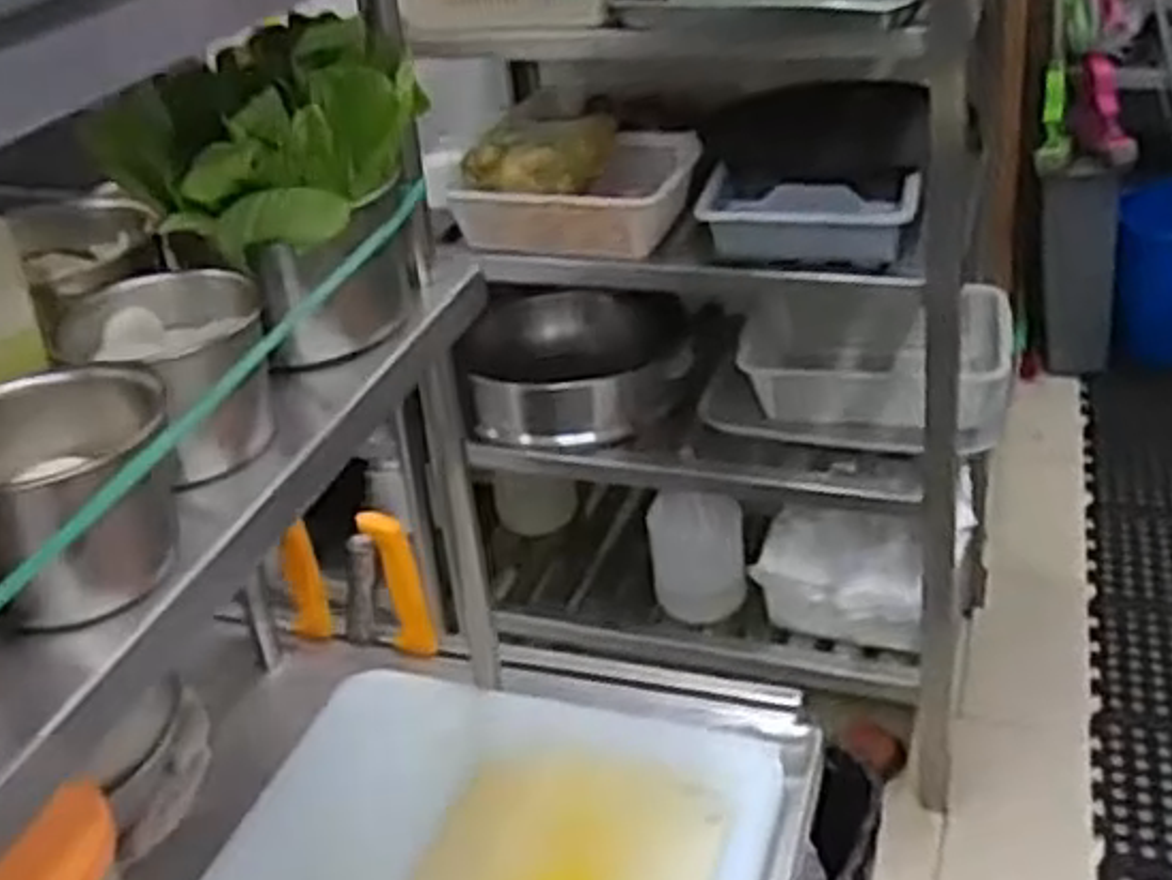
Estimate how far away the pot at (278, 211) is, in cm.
87.2
